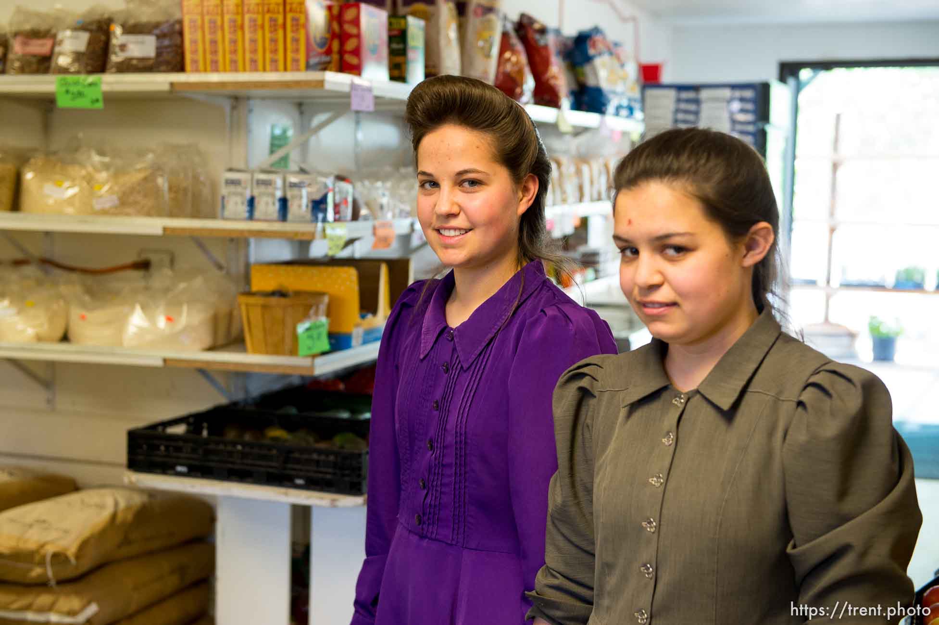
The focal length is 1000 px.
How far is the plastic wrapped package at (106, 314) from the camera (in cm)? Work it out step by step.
Edge pixels: (69, 340), (144, 276)
True size ≈ 29.8 cm
Size in the image = √((144 − 69)² + (340 − 276)²) = 99 px
Depth = focal length × true size ÷ size in the image = 1000 × 29.8 ÷ 99 = 301.0 cm
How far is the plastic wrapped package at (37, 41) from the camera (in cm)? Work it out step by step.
Edge pixels: (33, 9), (33, 74)
True size ≈ 19.5 cm
Size in the image = 74 − 9 = 65 px
Depth = focal length × true size ÷ size in the image = 1000 × 19.5 ÷ 65 = 300.0 cm
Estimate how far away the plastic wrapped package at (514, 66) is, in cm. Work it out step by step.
Edge pixels: (513, 23), (502, 91)
True size ≈ 25.9 cm
Size in the image = √((513 − 502)² + (91 − 23)²) = 69 px
Depth = focal length × true size ÷ size in the image = 1000 × 25.9 ÷ 69 = 375.4 cm
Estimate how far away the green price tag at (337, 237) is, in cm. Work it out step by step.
Edge pixels: (335, 222), (335, 256)
True size ≈ 9.0 cm
Size in the image = 256 − 222 = 34 px
Depth = focal length × true size ÷ size in the image = 1000 × 9.0 ÷ 34 = 264.7 cm
